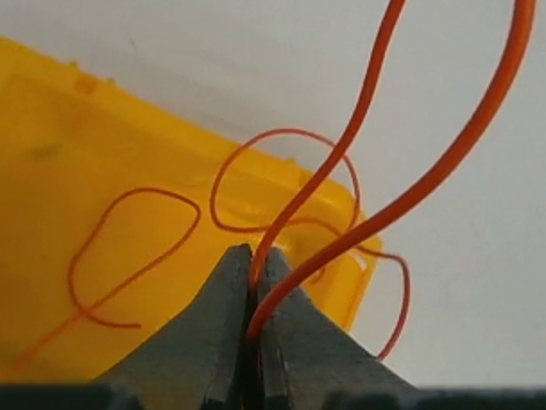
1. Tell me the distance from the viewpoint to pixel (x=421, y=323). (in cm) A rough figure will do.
Maybe 35 centimetres.
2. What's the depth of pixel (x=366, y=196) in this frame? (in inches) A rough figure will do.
The camera is 14 inches from pixel (x=366, y=196).
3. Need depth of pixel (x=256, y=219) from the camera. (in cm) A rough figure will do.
32 centimetres, roughly.
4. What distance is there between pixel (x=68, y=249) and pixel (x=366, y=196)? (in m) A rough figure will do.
Best guess: 0.15 metres.
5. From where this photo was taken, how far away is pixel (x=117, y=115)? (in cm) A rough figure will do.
25 centimetres, roughly.
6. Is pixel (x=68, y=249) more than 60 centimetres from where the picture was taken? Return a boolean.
false
